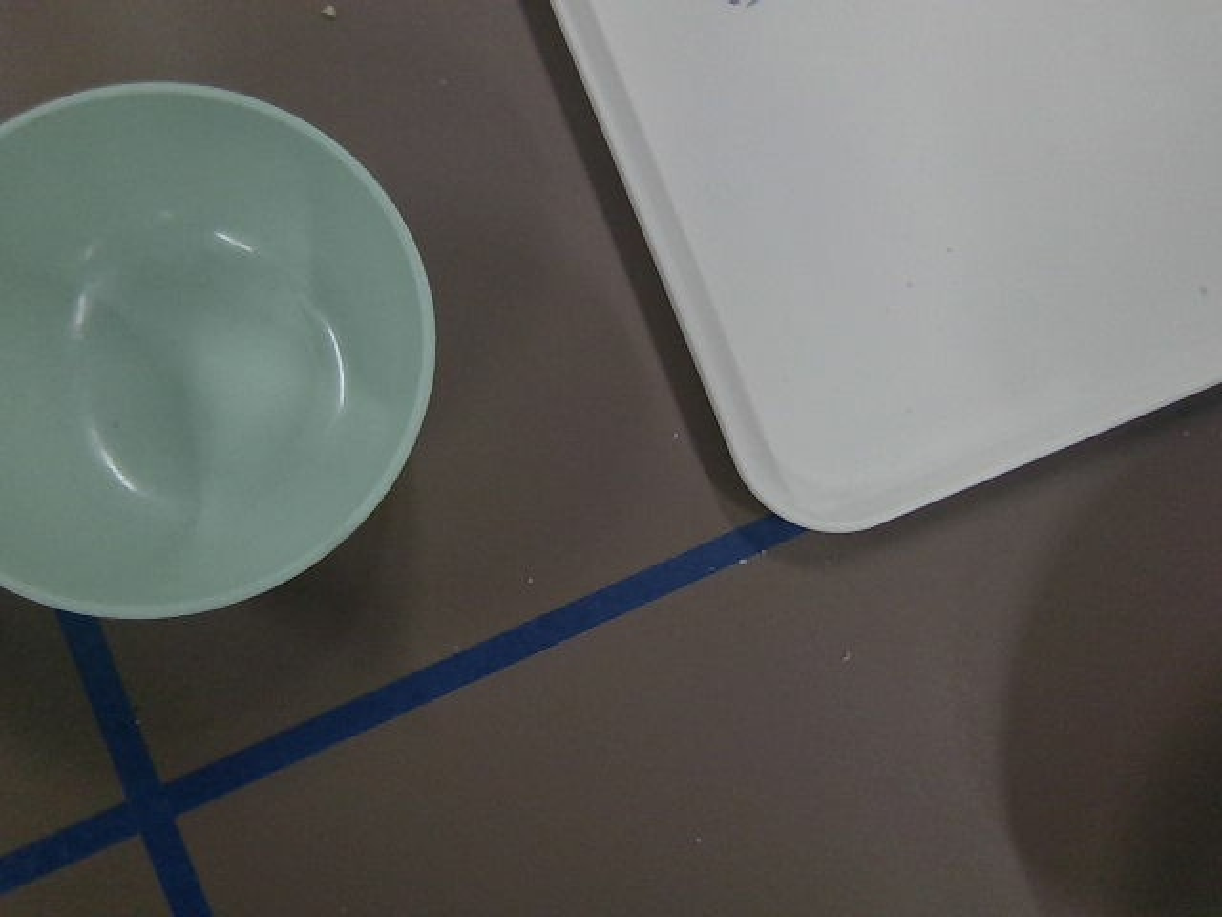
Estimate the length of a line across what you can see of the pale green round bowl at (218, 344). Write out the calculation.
Physical size ~ 12.9 cm
Edges: (217, 90), (217, 606)
Size in pixels = 606 - 90 = 516 px
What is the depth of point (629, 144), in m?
0.29
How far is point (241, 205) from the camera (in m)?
0.25
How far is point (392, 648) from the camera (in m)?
0.27
